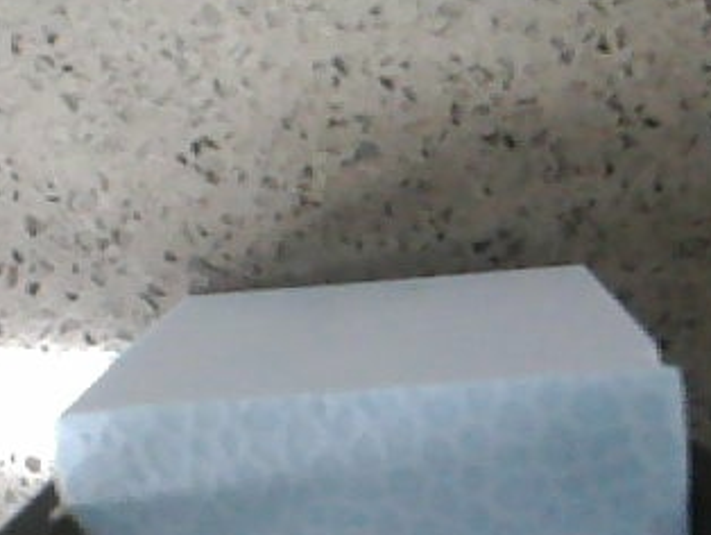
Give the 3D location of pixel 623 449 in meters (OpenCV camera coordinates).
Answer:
(0.025, 0.017, 0.102)

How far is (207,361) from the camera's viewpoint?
0.121m

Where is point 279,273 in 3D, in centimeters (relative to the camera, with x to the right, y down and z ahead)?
(-1.1, 0.1, 16.5)

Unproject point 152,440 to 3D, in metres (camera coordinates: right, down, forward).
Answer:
(-0.019, 0.016, 0.105)

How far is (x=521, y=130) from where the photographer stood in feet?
0.521

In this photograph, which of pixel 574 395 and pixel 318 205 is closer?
pixel 574 395

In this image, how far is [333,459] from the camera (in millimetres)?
104

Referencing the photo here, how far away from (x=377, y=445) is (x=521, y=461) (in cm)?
1.3

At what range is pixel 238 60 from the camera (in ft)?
0.527

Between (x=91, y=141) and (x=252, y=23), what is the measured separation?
2.9 cm

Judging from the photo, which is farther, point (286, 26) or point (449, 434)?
point (286, 26)

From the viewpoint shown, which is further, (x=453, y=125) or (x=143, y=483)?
(x=453, y=125)

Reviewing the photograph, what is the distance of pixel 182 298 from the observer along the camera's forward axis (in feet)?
0.546

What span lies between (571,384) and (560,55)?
0.226 feet

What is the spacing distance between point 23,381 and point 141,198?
0.034m

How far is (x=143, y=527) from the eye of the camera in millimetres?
105

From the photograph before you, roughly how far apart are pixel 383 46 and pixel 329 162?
18mm

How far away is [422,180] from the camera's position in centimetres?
16.1

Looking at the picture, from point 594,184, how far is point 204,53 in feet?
0.194

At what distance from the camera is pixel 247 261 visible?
0.165 metres

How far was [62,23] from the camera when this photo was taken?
0.530ft
